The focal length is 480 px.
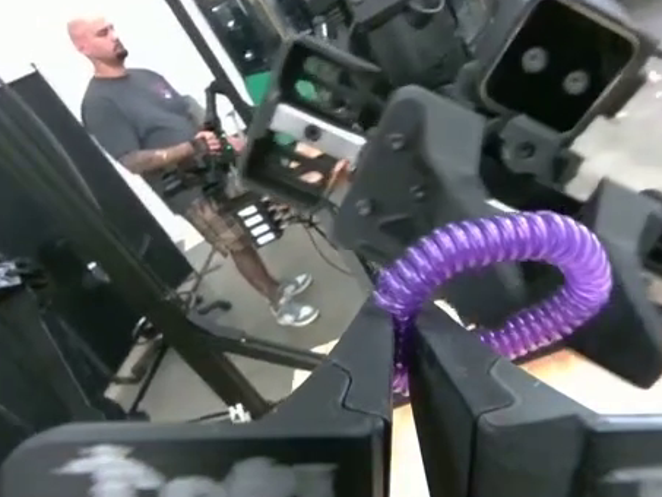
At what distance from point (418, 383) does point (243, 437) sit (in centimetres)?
5.9

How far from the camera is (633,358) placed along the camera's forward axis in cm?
11.0

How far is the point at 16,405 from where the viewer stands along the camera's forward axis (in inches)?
96.21

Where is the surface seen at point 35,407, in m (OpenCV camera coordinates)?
(-1.504, 0.810, 2.525)

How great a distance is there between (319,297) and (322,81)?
7.771 feet

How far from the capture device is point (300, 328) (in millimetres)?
2378

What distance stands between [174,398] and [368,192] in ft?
9.018

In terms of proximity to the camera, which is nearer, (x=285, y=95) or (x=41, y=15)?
(x=285, y=95)

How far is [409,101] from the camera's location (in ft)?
0.457

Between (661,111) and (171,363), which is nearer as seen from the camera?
(661,111)

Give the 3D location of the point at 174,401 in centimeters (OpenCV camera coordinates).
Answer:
(-83.0, 81.5, 260.4)

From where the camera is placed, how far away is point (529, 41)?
0.520ft

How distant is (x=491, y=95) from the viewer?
17.1 cm

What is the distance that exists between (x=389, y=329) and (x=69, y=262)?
10.414 feet

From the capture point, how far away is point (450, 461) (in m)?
0.071

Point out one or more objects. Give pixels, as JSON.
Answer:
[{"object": "ring", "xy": [401, 306]}, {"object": "person", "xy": [174, 142]}]

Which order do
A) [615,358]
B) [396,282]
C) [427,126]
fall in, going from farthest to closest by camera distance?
[427,126]
[615,358]
[396,282]

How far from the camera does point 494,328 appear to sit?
0.108m
